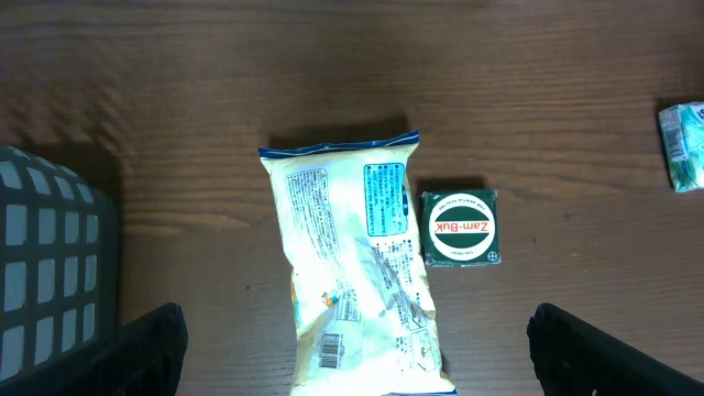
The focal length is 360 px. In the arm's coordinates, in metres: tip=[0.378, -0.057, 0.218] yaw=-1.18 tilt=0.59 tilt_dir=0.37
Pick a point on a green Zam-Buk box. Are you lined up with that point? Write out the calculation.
Green Zam-Buk box: pixel (460, 224)
Where the gripper would land: (349, 273)
Error right in the picture: about 0.092 m
Error up in the picture: about 0.040 m
Picture right, in the arm's axes = (cos(yaw), sin(yaw)) = (cos(-1.18), sin(-1.18)) = (0.381, -0.925)
Picture up, in the arm's axes = (-sin(yaw), cos(yaw)) = (0.925, 0.381)
Move = error right * picture right + error up * picture up = 0.092 * (0.381, -0.925) + 0.040 * (0.925, 0.381) = (0.072, -0.070) m
Goal = tip + move = (0.378, -0.057) + (0.072, -0.070) = (0.450, -0.127) m
Length of the move = sqrt(0.072^2 + (-0.070)^2) = 0.100 m
Lined up (within 0.02 m)? 0.100 >= 0.02, so no
